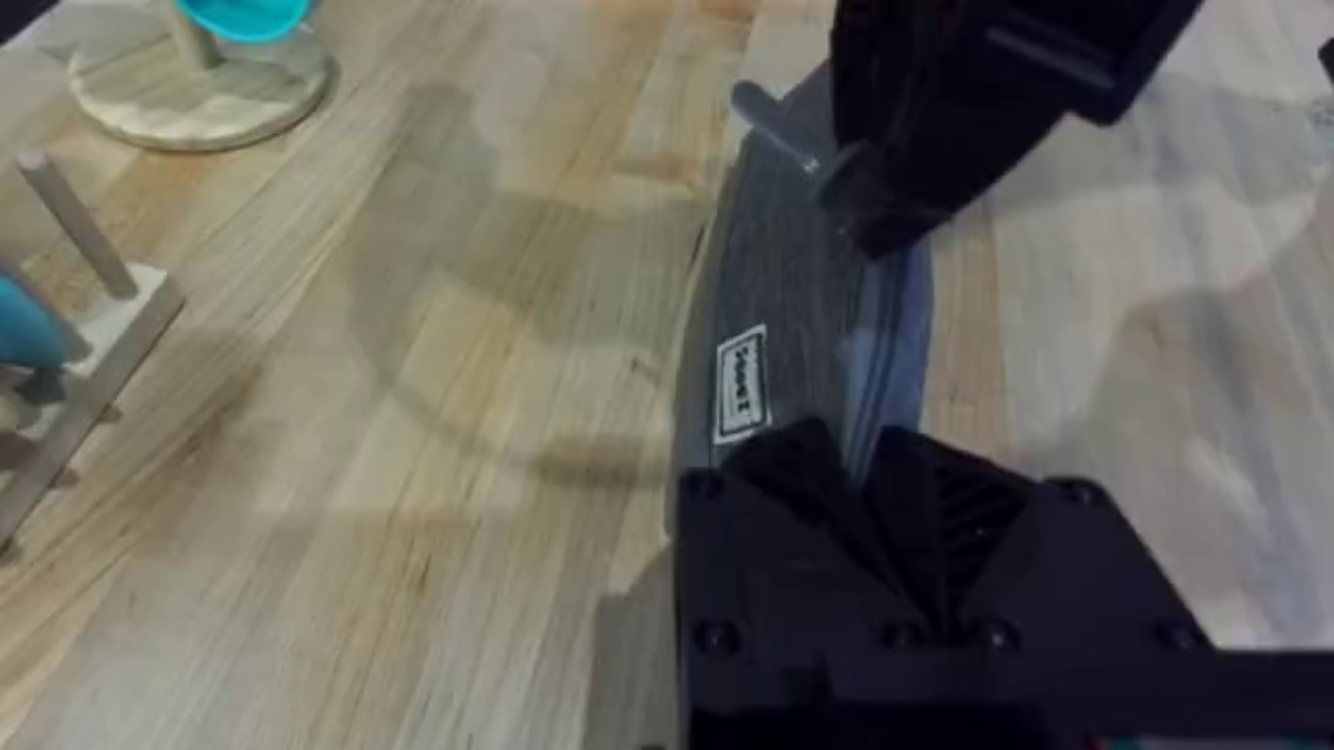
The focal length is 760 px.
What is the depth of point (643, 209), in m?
0.335
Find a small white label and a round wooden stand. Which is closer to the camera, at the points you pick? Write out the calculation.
Small white label: at (738, 378), depth: about 22.5 cm
Round wooden stand: at (178, 94), depth: about 31.8 cm
Depths: 22.5 < 31.8
Closer: small white label
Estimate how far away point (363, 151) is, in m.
0.329
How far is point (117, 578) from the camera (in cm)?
21.8
